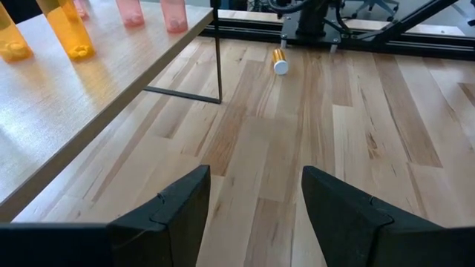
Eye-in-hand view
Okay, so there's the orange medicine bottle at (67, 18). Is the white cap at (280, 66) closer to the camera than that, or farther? farther
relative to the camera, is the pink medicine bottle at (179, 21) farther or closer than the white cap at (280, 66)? closer
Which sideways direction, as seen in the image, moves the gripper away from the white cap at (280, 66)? left
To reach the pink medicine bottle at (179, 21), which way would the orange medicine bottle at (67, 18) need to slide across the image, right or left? right
